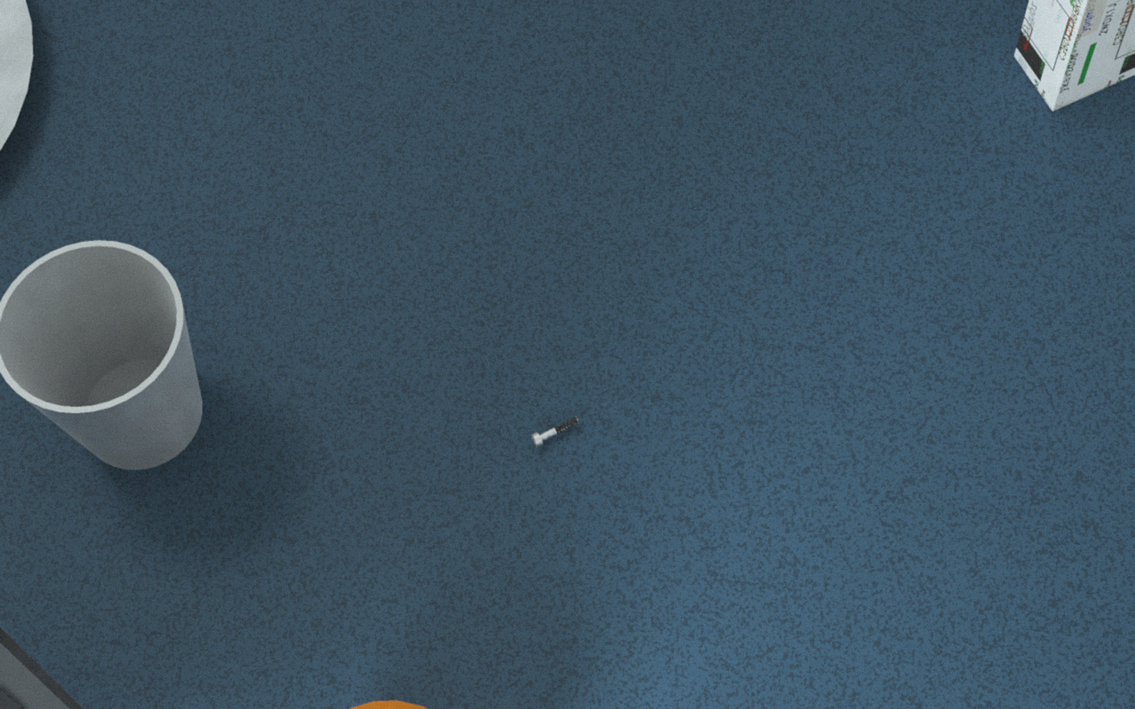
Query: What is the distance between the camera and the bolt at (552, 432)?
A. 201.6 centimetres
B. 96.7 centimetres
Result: B
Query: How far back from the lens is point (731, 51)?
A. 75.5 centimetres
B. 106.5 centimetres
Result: B
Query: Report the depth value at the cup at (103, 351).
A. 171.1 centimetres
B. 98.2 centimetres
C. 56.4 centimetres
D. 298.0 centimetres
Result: B
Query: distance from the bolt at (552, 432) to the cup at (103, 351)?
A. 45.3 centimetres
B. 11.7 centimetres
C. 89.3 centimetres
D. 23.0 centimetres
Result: D
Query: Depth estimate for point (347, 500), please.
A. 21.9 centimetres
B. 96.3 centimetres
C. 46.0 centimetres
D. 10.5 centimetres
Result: B
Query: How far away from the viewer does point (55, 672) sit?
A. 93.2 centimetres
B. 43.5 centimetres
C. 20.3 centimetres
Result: A
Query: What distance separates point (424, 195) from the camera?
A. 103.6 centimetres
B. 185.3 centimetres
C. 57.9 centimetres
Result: A
